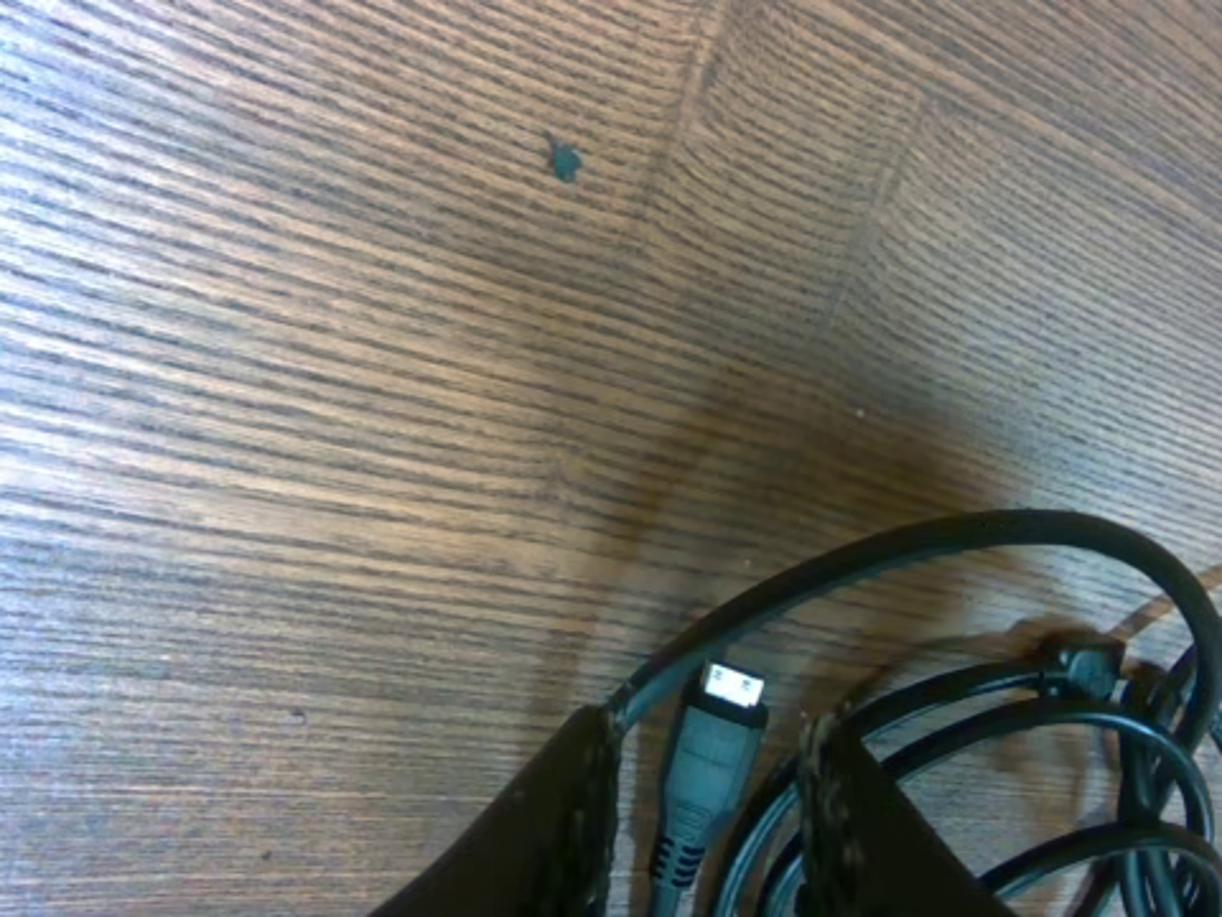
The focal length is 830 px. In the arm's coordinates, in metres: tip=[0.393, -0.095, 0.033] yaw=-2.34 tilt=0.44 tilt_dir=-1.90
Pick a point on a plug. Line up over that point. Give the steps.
Plug: at (721, 724)
Spot straight below the gripper: (604, 597)
Gap right in the image ≈ 0.017 m
Gap up in the image ≈ -0.024 m
Image right, in the arm's axes = (cos(yaw), sin(yaw)) = (cos(-2.34), sin(-2.34)) = (-0.696, -0.718)
Image up, in the arm's axes = (-sin(yaw), cos(yaw)) = (0.718, -0.696)
Move = gap right · image right + gap up · image up = 0.017 · (-0.696, -0.718) + (-0.024) · (0.718, -0.696) = (-0.029, 0.004) m
New position = tip + move = (0.393, -0.095) + (-0.029, 0.004) = (0.364, -0.091) m
Length of the move = √((-0.029)² + 0.004²) = 0.029 m
Lined up before the move (within 0.02 m)? 0.029 ≥ 0.02, so no
